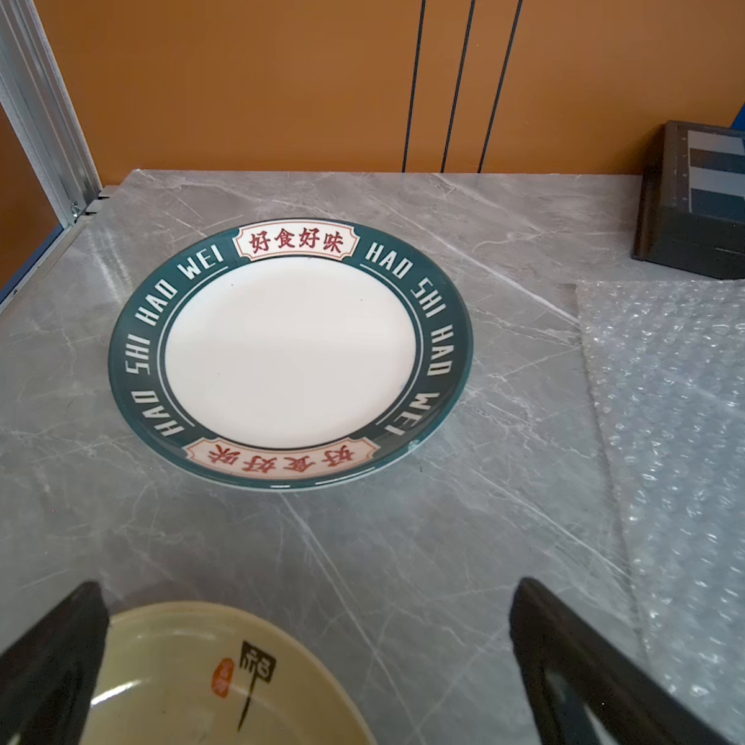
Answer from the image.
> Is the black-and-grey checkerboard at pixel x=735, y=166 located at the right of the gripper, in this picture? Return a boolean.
true
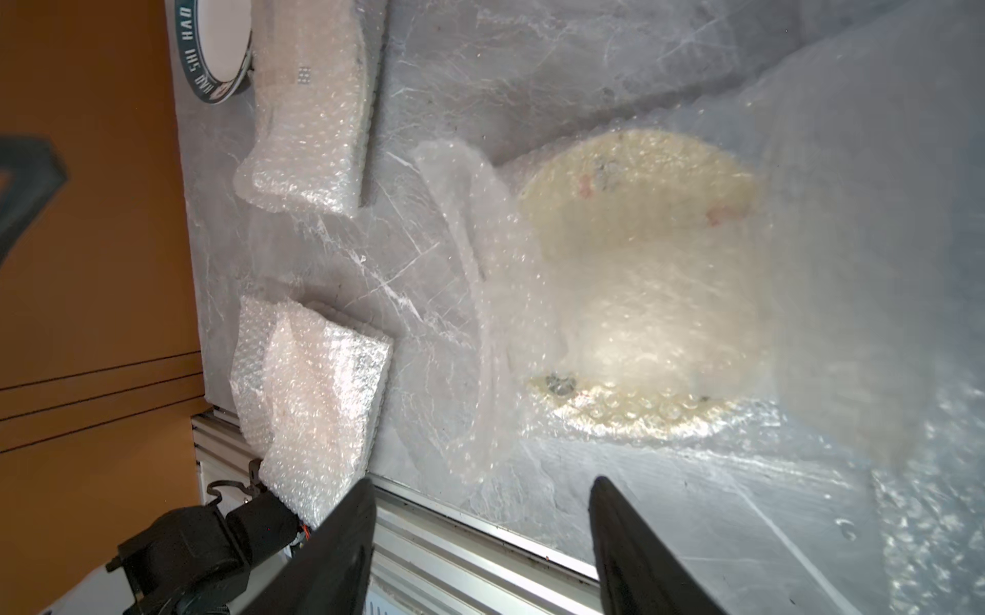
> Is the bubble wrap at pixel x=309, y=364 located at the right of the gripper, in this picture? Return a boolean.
false
